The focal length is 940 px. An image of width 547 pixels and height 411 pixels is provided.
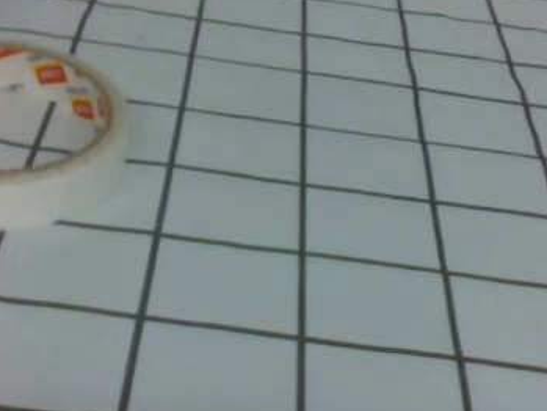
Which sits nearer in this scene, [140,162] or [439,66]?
[140,162]

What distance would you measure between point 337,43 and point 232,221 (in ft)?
0.48

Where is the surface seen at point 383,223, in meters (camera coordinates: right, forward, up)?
(0.039, 0.340, -0.007)

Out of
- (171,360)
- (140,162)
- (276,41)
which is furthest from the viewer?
(276,41)

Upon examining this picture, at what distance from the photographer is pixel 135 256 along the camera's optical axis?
1.001ft

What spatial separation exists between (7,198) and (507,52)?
0.26 meters

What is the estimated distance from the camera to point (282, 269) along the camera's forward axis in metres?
0.31

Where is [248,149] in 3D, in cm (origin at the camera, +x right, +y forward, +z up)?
(-1.0, 36.3, 2.1)

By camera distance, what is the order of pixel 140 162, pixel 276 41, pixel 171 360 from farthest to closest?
1. pixel 276 41
2. pixel 140 162
3. pixel 171 360

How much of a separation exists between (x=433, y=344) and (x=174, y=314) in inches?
3.20

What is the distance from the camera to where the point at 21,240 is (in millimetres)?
301

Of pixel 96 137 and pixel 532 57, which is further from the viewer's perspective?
pixel 532 57

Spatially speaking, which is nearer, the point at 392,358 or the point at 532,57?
the point at 392,358

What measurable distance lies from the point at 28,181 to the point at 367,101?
16.1 centimetres

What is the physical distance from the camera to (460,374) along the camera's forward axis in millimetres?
288

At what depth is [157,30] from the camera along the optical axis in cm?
42.2

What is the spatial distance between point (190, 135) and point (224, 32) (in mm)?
85

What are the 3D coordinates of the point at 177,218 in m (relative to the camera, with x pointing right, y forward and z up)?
(-0.033, 0.324, -0.005)

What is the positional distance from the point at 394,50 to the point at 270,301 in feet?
0.61

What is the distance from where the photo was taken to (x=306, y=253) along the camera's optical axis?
32.1 cm

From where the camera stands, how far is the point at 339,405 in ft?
0.89

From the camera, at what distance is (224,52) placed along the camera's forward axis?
41.7cm

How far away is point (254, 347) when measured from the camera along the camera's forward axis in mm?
282
